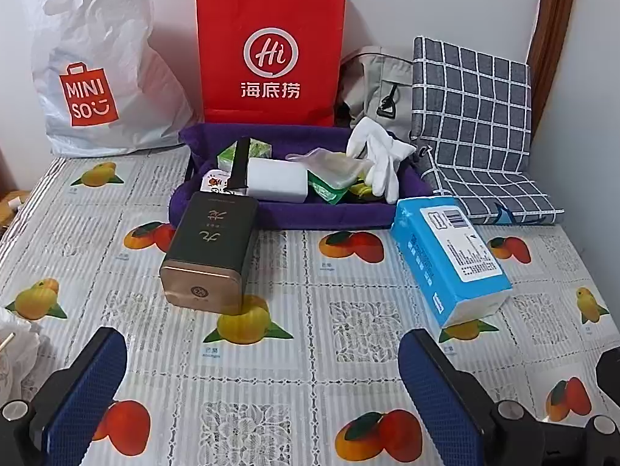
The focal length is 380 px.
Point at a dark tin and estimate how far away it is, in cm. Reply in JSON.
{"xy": [211, 252], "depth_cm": 36.1}
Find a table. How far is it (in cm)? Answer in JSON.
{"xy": [269, 393], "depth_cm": 32.2}
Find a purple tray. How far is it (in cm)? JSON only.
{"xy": [299, 213], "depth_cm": 46.0}
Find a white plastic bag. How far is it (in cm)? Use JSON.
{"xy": [98, 63], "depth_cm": 45.0}
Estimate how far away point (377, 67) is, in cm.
57.4
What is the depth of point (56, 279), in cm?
40.4
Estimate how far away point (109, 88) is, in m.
0.478
